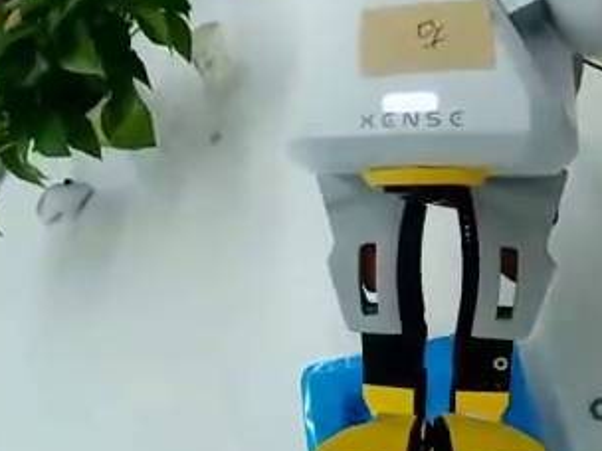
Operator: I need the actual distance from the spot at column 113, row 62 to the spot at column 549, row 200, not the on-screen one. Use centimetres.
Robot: approx. 42.3 centimetres
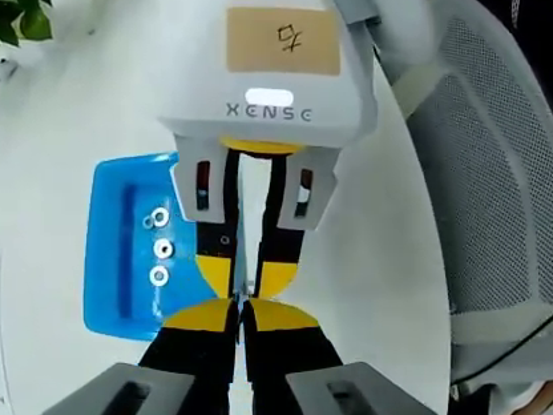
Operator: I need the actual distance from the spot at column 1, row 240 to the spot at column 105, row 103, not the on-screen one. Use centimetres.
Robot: approx. 26.8 centimetres
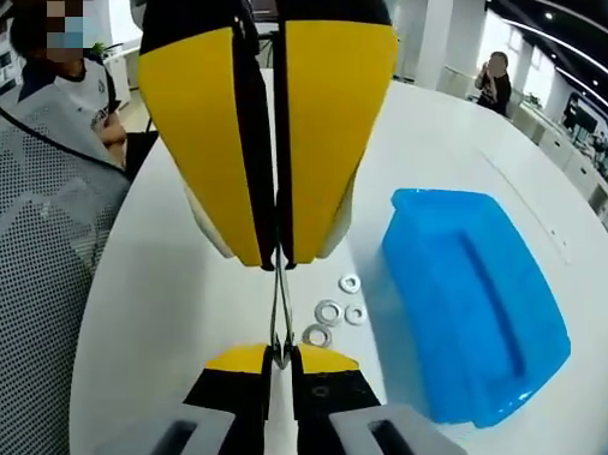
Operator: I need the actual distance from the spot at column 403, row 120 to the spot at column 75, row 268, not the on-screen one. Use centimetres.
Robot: approx. 54.5 centimetres
